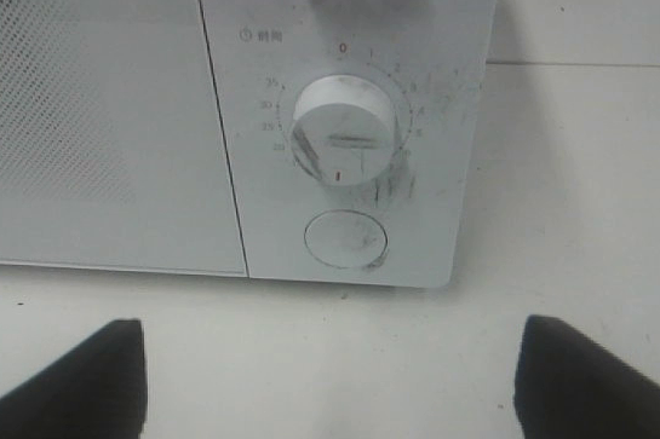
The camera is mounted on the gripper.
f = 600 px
1. Camera directions only: what left/right, up/down and forward/back move takes the round button at pixel [340, 238] to the microwave at pixel [247, 107]?
Left: 3.5 cm, up: 5.1 cm, back: 4.1 cm
2. I'm curious, is the round button narrower than 6 cm? Return a boolean.
True
